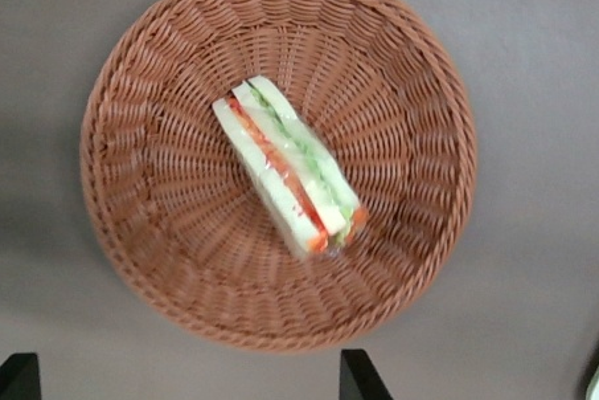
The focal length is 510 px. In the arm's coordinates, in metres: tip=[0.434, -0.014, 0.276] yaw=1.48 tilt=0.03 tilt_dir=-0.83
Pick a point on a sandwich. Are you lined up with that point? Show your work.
Sandwich: at (288, 166)
Where the gripper would land: (246, 190)
Gap right in the picture ≈ 0.030 m
Gap up in the picture ≈ 0.031 m
Picture right, in the arm's axes = (cos(yaw), sin(yaw)) = (cos(1.48), sin(1.48)) = (0.091, 0.996)
Picture up, in the arm's axes = (-sin(yaw), cos(yaw)) = (-0.996, 0.091)
Move = gap right × picture right + gap up × picture up = 0.030 × (0.091, 0.996) + 0.031 × (-0.996, 0.091) = (-0.028, 0.033) m
New position = tip + move = (0.434, -0.014) + (-0.028, 0.033) = (0.406, 0.019) m
Distance to move = √((-0.028)² + 0.033²) = 0.043 m
Lined up (within 0.02 m)? 0.043 ≥ 0.02, so no
